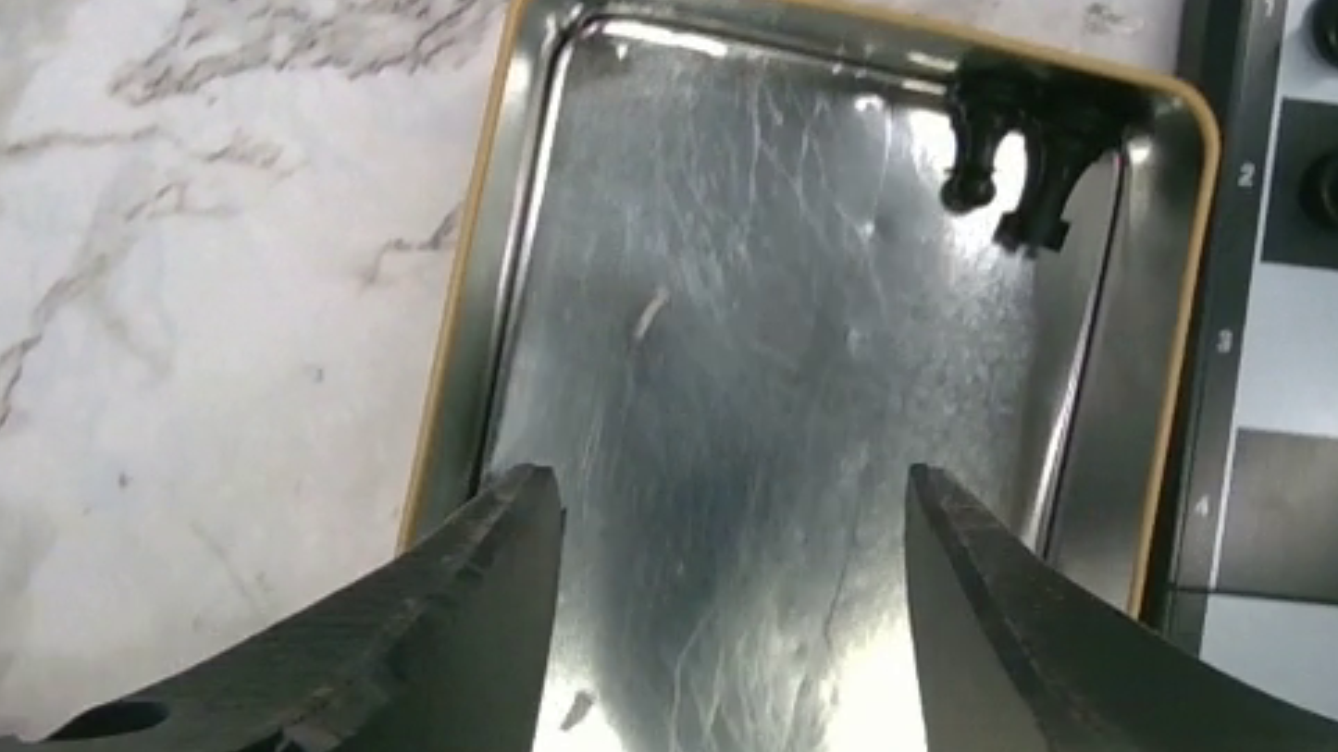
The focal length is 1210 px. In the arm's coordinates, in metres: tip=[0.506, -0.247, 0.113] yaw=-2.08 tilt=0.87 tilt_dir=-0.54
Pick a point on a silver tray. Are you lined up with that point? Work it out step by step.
Silver tray: pixel (739, 331)
Spot straight below the gripper: (728, 429)
Offset right in the picture ≈ 0.003 m
Offset up in the picture ≈ 0.020 m
Picture right, in the arm's axes = (cos(yaw), sin(yaw)) = (cos(-2.08), sin(-2.08)) = (-0.487, -0.873)
Picture up, in the arm's axes = (-sin(yaw), cos(yaw)) = (0.873, -0.487)
Move = offset right * picture right + offset up * picture up = 0.003 * (-0.487, -0.873) + 0.020 * (0.873, -0.487) = (0.016, -0.012) m
New position = tip + move = (0.506, -0.247) + (0.016, -0.012) = (0.522, -0.259) m
Distance to move = sqrt(0.016^2 + (-0.012)^2) = 0.02000 m
Lined up (within 0.02 m)? 0.02000 >= 0.02, so no
